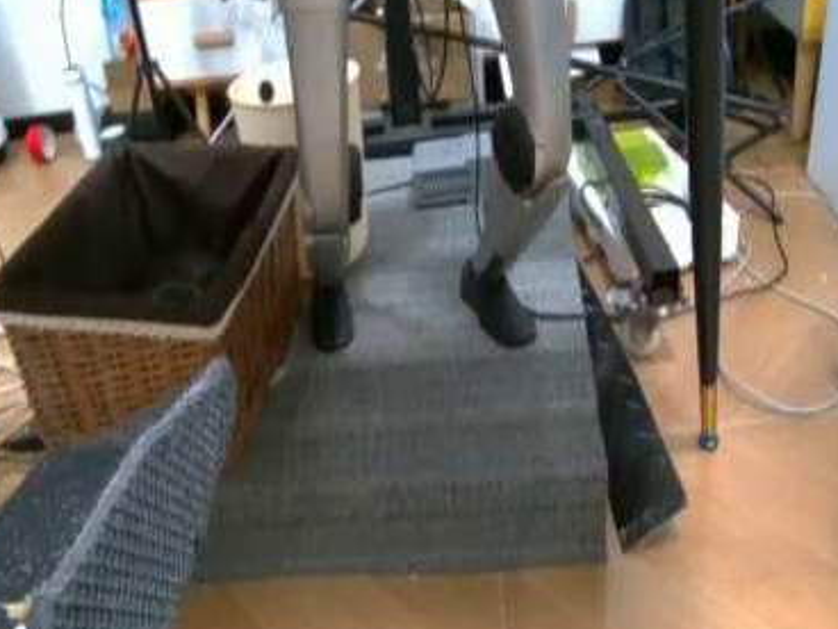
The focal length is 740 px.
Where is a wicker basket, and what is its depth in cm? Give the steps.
Location: (94, 372)
Endpoints: (36, 419), (300, 306)
Size in pixels = √((300 - 36)² + (419 - 306)²) = 287 px
Physical size ≈ 44.8 cm
Depth = focal length × physical size / size in pixels = 740 × 44.8 / 287 = 115.5 cm
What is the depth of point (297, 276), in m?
1.39
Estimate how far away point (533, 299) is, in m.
1.40
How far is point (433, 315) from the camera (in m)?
1.39
